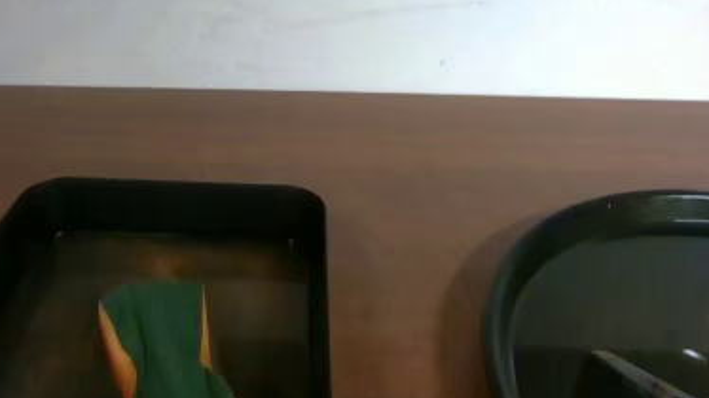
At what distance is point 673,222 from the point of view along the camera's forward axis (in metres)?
0.451

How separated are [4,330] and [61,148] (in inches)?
8.62

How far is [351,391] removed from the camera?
30.7cm

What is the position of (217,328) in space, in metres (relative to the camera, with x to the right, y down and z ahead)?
(-0.075, 0.070, 0.330)

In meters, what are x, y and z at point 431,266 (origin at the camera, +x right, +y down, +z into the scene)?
(0.046, 0.042, 0.398)

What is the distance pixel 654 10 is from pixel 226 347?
20.57 inches

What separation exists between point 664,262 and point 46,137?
47.8cm

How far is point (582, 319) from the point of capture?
364mm

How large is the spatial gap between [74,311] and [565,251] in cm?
30.3

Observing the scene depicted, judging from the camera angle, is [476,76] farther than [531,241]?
Yes

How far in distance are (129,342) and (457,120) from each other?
39.3cm

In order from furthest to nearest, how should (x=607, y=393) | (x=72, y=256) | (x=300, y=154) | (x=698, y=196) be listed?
(x=300, y=154)
(x=698, y=196)
(x=72, y=256)
(x=607, y=393)

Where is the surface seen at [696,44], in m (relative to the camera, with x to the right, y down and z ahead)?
(0.329, -0.151, 0.635)

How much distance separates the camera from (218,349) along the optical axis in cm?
31.9

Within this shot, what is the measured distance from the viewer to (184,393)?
0.256 meters

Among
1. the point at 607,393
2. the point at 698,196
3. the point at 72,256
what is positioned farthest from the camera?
the point at 698,196

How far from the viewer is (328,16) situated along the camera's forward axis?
23.18 inches

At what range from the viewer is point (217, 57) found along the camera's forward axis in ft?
1.975

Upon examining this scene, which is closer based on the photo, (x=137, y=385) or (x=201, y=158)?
(x=137, y=385)

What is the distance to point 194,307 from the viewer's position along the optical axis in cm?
30.4

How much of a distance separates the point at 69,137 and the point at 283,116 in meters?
0.193

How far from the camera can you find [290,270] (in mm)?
378

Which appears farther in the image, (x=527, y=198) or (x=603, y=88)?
(x=603, y=88)
